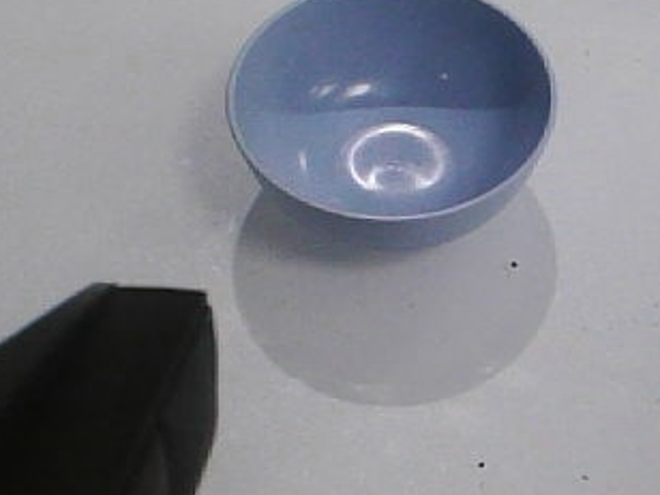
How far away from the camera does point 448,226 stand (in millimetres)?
394

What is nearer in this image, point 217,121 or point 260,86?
point 260,86

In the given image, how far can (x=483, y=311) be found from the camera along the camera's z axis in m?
0.428

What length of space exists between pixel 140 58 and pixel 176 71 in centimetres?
2.0

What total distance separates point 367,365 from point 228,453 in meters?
0.060

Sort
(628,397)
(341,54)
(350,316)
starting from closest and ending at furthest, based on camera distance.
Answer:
(628,397) < (350,316) < (341,54)

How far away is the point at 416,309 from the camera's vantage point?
16.97 inches

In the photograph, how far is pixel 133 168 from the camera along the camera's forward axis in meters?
0.483

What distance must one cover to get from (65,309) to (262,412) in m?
0.307

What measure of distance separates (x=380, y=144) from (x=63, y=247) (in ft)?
0.459

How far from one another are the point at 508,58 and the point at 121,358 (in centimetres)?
36.9

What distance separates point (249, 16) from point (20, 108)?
116 mm

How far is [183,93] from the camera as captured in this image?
1.664ft

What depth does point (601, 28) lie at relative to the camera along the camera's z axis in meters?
0.513

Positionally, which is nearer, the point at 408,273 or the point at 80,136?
the point at 408,273

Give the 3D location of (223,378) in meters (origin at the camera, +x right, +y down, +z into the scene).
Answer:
(-0.040, 0.049, 0.421)

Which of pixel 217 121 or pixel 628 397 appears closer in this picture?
pixel 628 397

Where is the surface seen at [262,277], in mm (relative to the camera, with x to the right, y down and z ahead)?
(-27, 12, 445)

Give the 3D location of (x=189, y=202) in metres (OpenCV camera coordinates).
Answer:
(-0.060, -0.020, 0.470)

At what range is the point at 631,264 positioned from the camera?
43.4cm

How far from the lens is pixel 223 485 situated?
398mm

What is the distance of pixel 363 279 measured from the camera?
0.441 meters

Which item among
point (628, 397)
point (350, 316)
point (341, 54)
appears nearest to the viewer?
point (628, 397)
